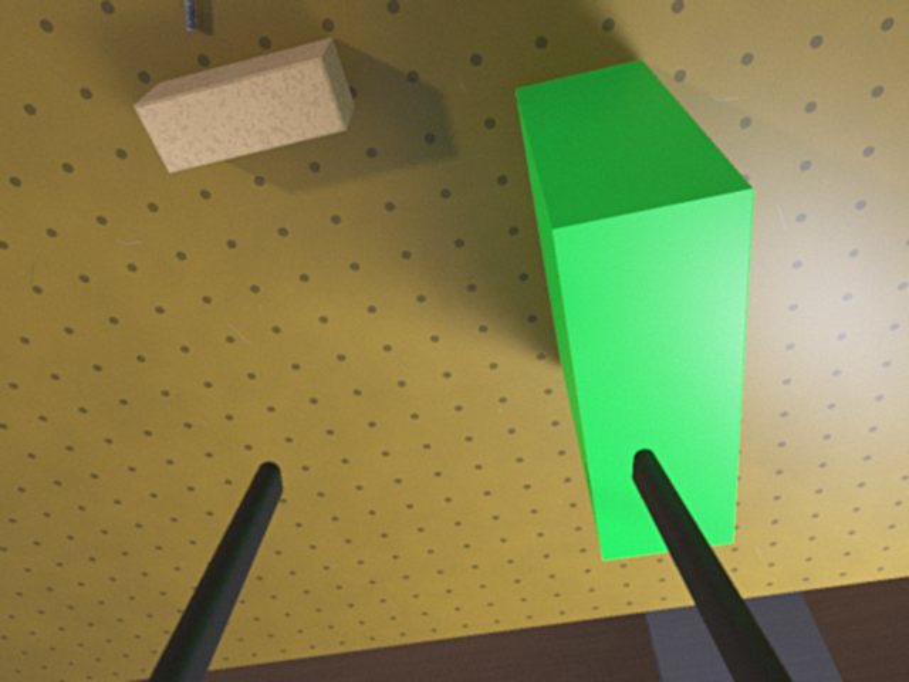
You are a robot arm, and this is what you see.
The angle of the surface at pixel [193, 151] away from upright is 90 deg.
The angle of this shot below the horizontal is 52 deg.
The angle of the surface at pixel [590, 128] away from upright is 0 deg.
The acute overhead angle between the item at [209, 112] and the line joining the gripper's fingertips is 12 deg.
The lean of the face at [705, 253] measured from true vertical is 90 deg.
